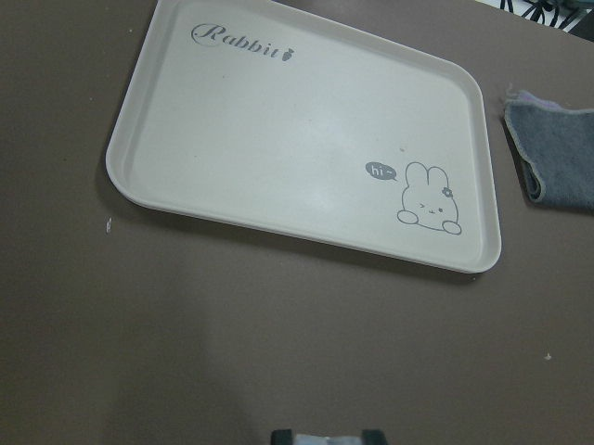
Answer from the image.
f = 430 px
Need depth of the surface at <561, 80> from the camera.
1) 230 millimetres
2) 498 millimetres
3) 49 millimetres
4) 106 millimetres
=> 2)
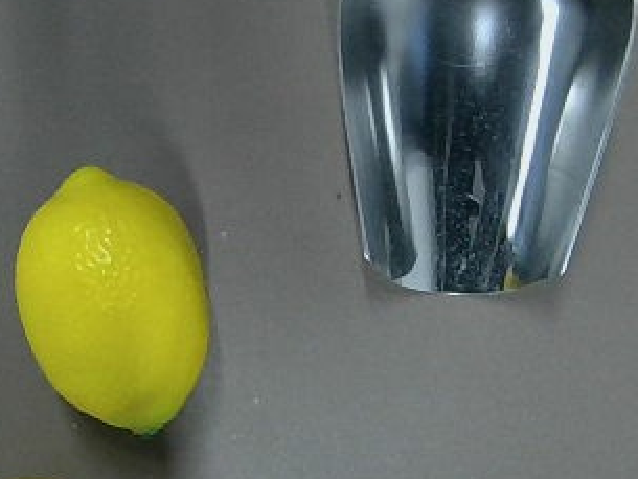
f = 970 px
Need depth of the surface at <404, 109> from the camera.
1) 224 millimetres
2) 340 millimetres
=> 2)
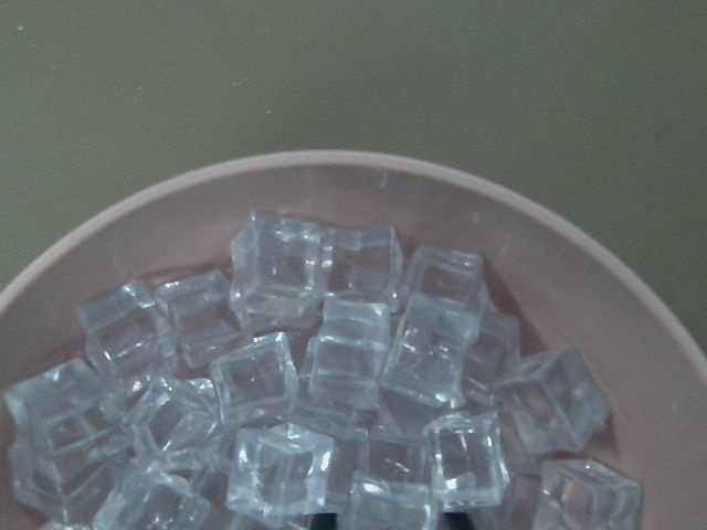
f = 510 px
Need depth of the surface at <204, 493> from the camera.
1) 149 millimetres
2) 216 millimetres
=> 1)
